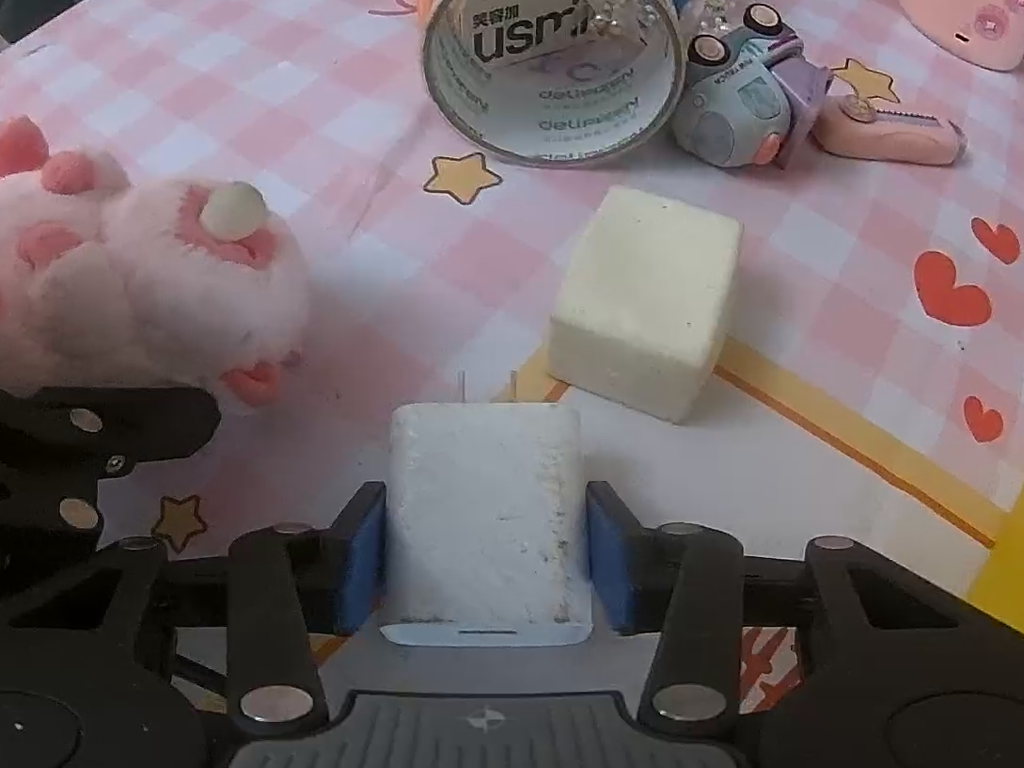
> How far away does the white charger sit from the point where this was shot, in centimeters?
roughly 13.1 centimeters
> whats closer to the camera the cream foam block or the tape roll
the cream foam block
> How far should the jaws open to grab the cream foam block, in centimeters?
roughly 4.4 centimeters
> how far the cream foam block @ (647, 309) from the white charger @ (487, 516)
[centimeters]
roughly 7.0 centimeters
